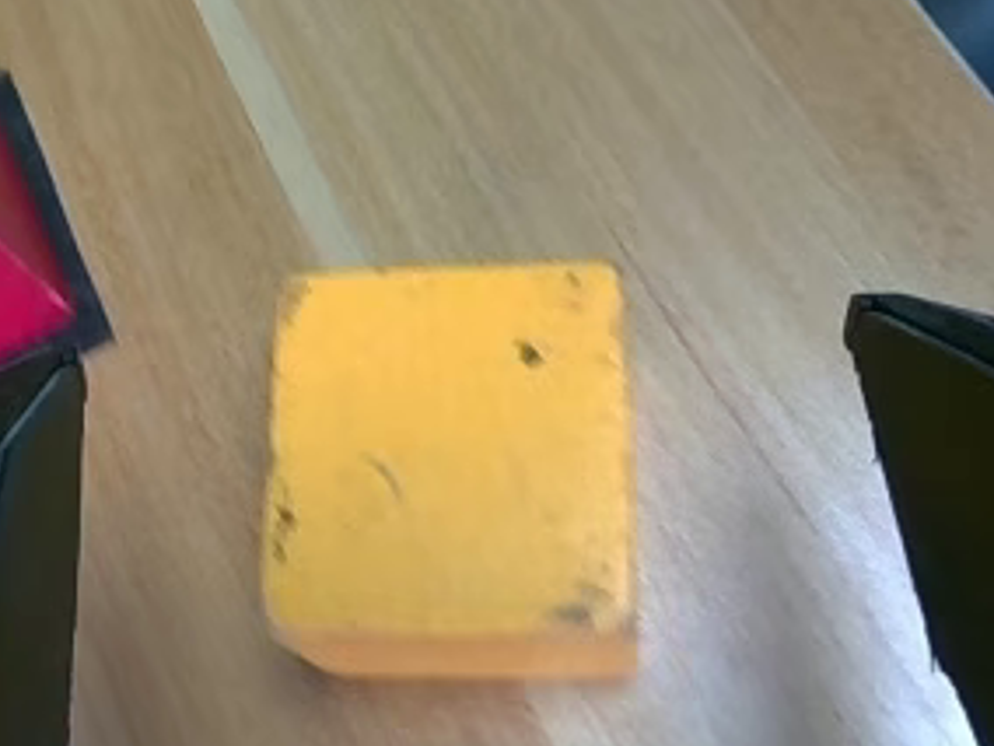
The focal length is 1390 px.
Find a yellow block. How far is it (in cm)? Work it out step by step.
Pixel: (453, 464)
Opposite edges: (272, 477), (632, 469)
Size in pixels = sqrt((632 - 272)^2 + (477 - 469)^2) = 360 px
Physical size ≈ 3.7 cm
Depth = focal length * physical size / size in pixels = 1390 * 3.7 / 360 = 14.3 cm
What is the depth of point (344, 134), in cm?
20.6
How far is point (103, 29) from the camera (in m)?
0.223
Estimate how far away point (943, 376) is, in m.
0.106
